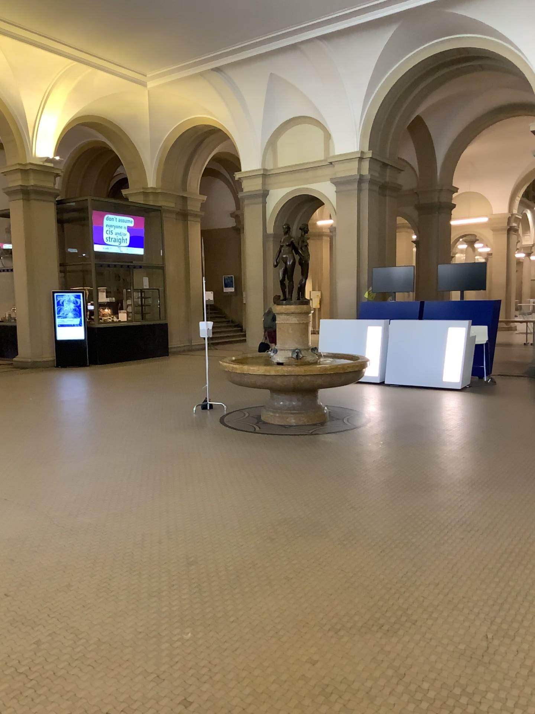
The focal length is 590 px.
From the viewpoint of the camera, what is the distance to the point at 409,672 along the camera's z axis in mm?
2506

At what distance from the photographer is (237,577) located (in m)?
3.37

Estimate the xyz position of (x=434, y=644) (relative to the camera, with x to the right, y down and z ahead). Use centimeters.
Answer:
(77, 134, 269)

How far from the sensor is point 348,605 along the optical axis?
3.04 meters

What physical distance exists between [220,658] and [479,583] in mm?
1510

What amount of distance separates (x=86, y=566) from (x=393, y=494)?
2.37m

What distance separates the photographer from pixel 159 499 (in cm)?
465

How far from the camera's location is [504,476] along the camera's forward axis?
16.3 ft

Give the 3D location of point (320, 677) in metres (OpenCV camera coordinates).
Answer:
(0.23, 1.38, 2.48)

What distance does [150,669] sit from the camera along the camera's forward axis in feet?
8.37

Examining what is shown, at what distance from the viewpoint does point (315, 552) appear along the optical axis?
3.68 meters

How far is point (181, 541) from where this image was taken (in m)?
3.88

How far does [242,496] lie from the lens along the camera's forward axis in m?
4.70

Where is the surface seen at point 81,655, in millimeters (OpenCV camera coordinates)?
(-833, 1374, 2658)
